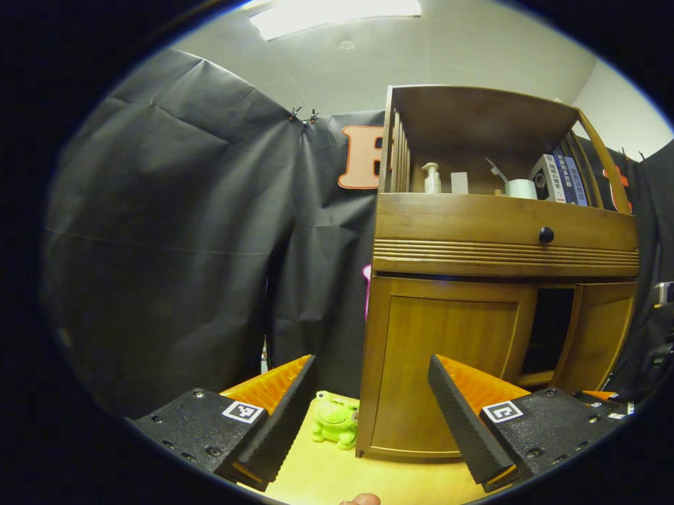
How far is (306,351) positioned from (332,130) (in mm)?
988

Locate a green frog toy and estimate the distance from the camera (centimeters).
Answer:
[335,421], 41.0 centimeters

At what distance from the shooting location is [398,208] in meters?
0.335

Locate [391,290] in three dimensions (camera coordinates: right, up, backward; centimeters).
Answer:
(8.1, -6.5, -32.4)

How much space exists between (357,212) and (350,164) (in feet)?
0.746

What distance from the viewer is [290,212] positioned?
2.387 feet

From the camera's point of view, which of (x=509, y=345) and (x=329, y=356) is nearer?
(x=509, y=345)

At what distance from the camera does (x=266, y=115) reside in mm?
638

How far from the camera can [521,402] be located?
4.9 centimetres

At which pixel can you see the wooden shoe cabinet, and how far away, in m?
(502, 242), 0.265 m

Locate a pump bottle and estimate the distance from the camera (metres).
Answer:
[431, 179], 0.528 metres

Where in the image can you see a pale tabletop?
(339, 477)

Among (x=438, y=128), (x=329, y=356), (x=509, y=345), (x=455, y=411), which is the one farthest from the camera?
(x=329, y=356)

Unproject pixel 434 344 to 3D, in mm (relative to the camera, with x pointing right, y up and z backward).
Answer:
(143, -160, -291)

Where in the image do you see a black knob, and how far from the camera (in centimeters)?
(545, 235), 21.9 centimeters

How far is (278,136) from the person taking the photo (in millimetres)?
723

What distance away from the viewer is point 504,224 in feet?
0.870

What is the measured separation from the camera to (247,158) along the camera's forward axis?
59.4cm

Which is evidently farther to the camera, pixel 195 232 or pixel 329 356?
pixel 329 356

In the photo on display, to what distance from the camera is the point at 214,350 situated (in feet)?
1.458

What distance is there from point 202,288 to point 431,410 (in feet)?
1.818

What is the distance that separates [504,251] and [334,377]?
78.2 centimetres
